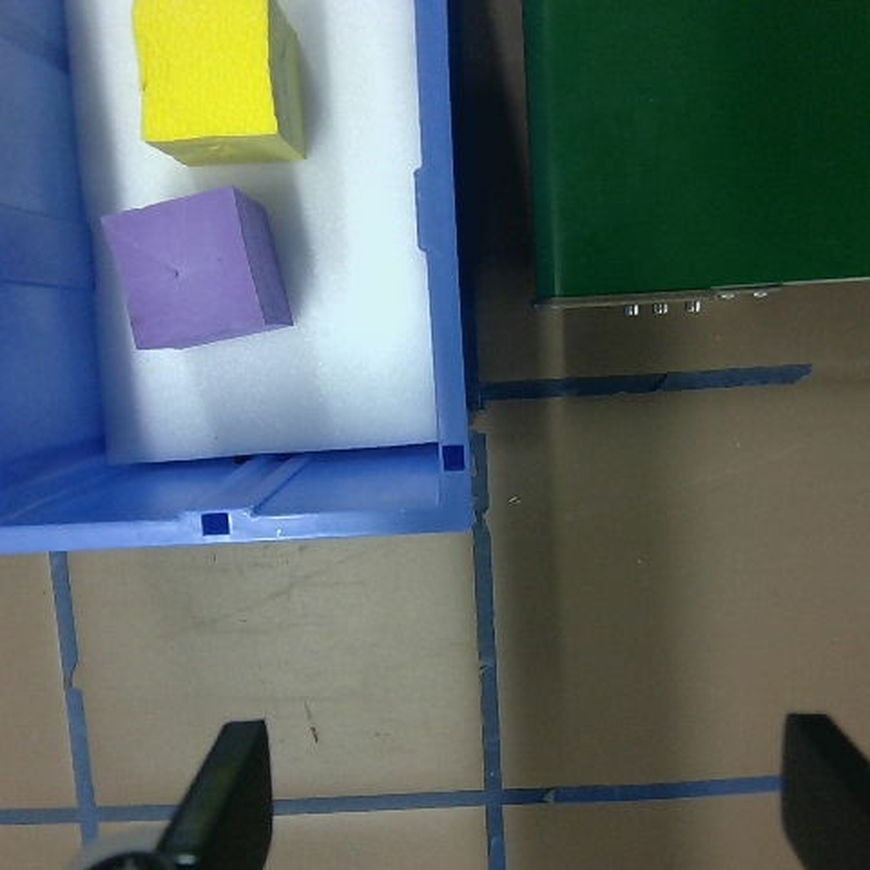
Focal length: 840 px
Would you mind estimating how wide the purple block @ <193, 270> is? approximately 2.8 inches
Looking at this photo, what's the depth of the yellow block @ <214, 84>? approximately 13.9 inches
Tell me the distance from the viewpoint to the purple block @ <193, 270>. approximately 14.5 inches
